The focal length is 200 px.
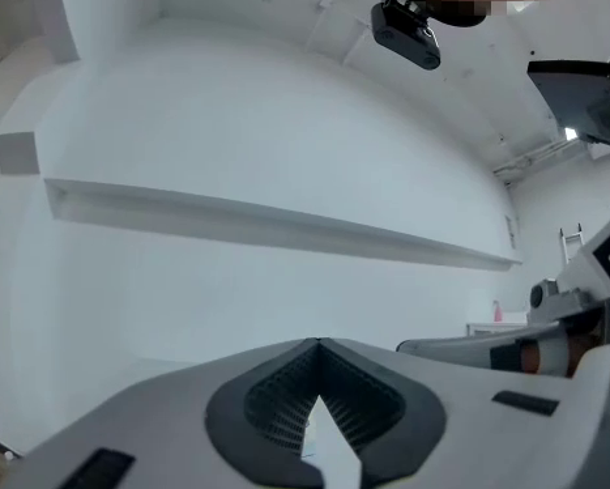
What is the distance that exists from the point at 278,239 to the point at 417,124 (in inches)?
71.07

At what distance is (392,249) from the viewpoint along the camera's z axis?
1.316 metres

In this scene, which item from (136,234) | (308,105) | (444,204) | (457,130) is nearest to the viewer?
(136,234)

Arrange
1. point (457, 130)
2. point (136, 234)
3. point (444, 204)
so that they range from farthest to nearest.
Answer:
1. point (457, 130)
2. point (444, 204)
3. point (136, 234)

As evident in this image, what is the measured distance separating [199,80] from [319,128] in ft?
2.577

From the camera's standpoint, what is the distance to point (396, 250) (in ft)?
4.357

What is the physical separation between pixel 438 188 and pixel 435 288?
2.792 feet

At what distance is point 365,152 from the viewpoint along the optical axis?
3.948ft

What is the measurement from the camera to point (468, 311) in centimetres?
156.7

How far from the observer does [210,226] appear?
92.6 cm

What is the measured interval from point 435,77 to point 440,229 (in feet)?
5.082

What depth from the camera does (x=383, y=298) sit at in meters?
1.200

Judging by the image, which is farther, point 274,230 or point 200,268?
point 274,230

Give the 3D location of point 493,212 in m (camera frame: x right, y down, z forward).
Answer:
(2.420, -0.415, 1.910)

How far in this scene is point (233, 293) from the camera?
901mm

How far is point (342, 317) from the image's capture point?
1.075 metres

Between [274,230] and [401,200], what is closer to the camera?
[274,230]

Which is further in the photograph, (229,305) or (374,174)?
(374,174)

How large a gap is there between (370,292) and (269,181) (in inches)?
34.49

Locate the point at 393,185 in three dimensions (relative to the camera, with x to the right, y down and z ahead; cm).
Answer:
(60.2, -40.7, 123.2)

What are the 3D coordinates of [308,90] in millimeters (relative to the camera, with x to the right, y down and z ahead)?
(16, -1064, 1158)

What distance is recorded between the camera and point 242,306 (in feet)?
2.960

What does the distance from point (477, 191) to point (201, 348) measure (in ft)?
9.643
